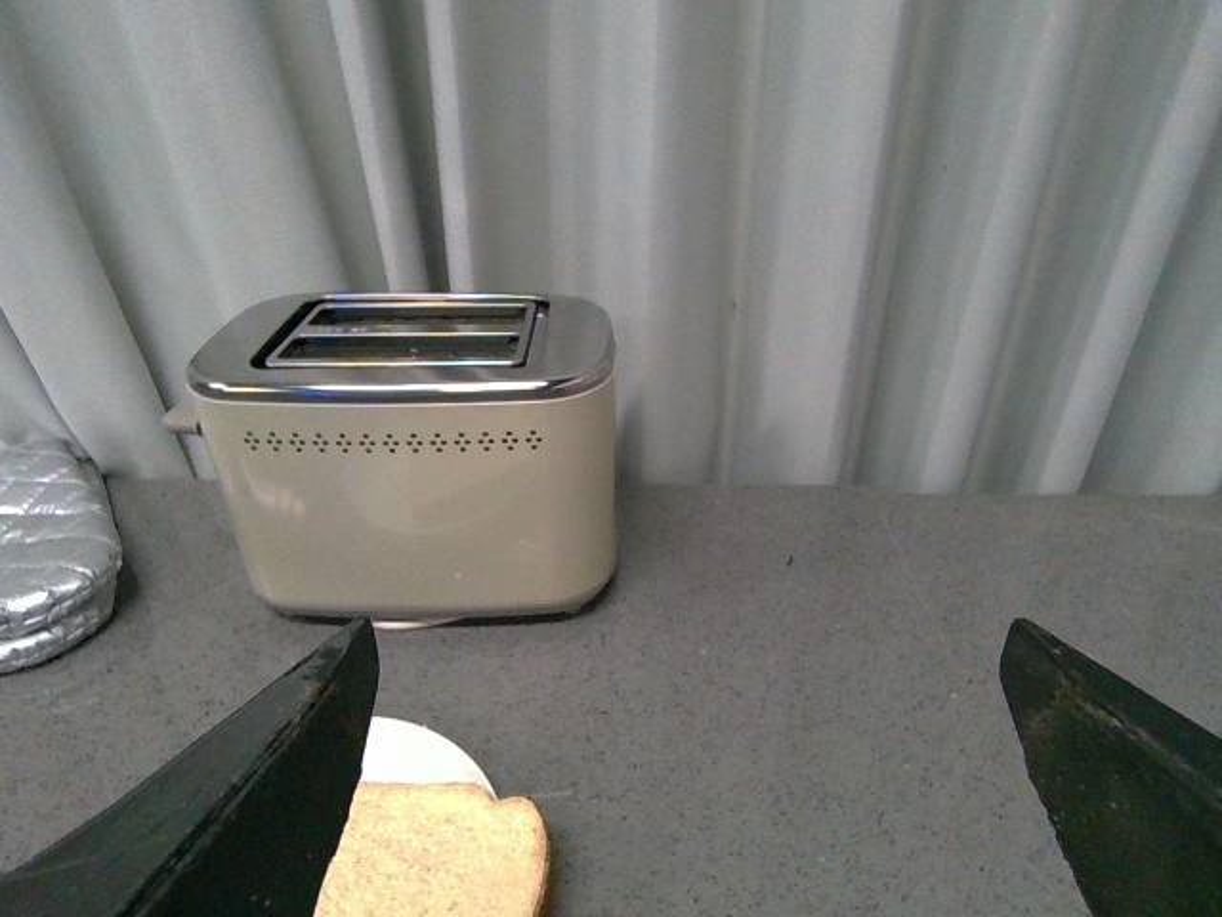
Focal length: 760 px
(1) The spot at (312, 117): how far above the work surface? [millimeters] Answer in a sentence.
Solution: The spot at (312, 117) is 296 millimeters above the work surface.
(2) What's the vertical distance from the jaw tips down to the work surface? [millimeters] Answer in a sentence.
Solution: The fingertips are 281 millimeters off the work surface.
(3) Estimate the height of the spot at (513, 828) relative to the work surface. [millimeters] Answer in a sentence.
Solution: The spot at (513, 828) is 33 millimeters above the work surface.
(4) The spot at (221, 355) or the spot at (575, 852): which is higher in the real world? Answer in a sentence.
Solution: The one that's higher is the spot at (221, 355).
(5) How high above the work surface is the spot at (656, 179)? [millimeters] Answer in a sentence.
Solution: Relative to the work surface, the height of the spot at (656, 179) is 256 millimeters.
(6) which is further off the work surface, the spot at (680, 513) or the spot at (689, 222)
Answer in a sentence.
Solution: The one that's higher is the spot at (689, 222).
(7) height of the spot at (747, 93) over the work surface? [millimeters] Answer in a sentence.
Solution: Measured up from the work surface, the spot at (747, 93) is at 309 millimeters.
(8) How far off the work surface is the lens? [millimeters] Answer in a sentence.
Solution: The lens's height over the work surface is 351 millimeters.
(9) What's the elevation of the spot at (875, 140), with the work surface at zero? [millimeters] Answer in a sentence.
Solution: Relative to the work surface, the height of the spot at (875, 140) is 284 millimeters.
